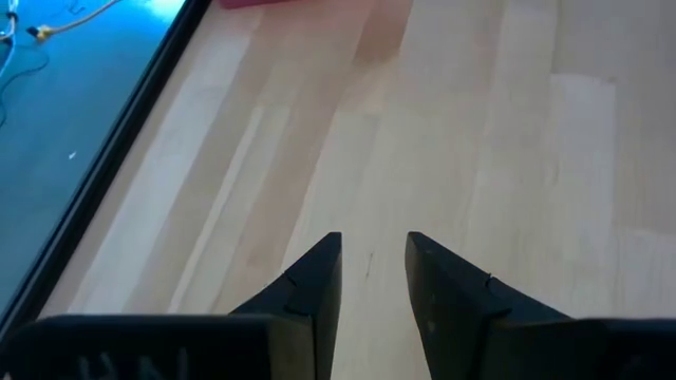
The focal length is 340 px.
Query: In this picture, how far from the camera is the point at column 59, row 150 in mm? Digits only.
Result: 1787
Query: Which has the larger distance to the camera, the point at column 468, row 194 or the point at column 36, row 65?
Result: point at column 36, row 65
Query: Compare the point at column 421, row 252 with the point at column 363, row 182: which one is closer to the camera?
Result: point at column 421, row 252
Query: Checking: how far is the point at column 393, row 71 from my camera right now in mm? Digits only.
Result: 339
